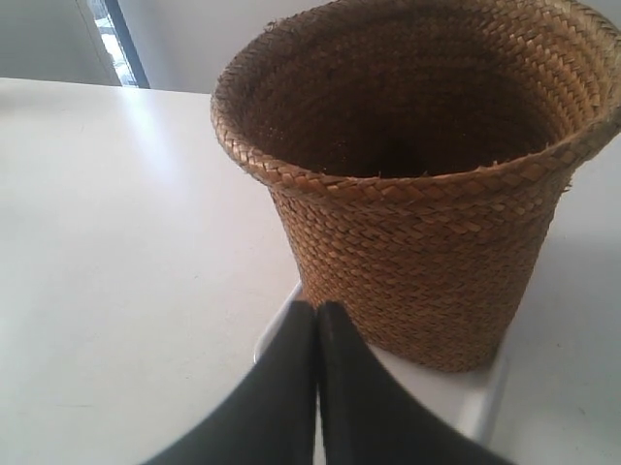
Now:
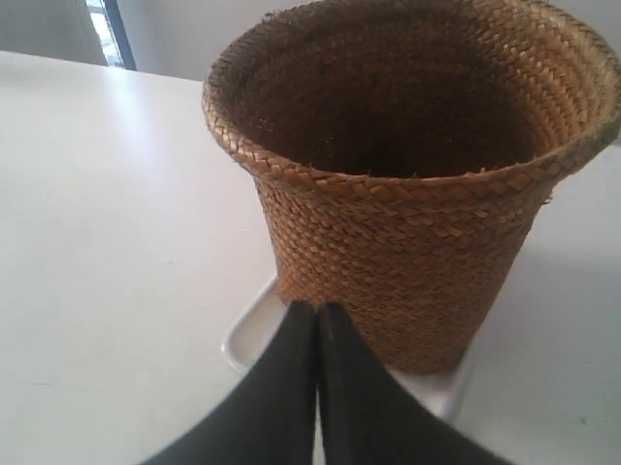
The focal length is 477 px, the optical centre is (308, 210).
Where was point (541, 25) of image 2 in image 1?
[546, 12]
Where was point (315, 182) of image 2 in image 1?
[327, 188]
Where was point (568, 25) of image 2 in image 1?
[573, 10]
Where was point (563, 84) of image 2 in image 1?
[573, 70]
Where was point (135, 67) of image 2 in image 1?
[148, 84]
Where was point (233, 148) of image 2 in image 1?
[243, 160]
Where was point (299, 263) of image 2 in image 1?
[320, 270]
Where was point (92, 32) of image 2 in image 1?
[104, 53]
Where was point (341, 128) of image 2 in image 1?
[352, 131]
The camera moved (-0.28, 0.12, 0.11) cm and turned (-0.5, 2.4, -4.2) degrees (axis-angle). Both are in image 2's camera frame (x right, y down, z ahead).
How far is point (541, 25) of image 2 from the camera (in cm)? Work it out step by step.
Same point in image 1: (546, 12)
Lens distortion: small
Corrected for the turn = (546, 12) rotated by (0.5, -2.4, 4.2) degrees = (536, 28)
Parallax in x = 536 - 541 = -5 px, too small to triangulate
Depth ≈ 34.7 cm
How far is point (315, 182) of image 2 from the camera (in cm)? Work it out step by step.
Same point in image 1: (327, 188)
Lens distortion: small
Corrected for the turn = (327, 188) rotated by (0.5, -2.4, 4.2) degrees = (309, 185)
Parallax in x = 309 - 315 = -6 px, too small to triangulate
Depth ≈ 23.1 cm
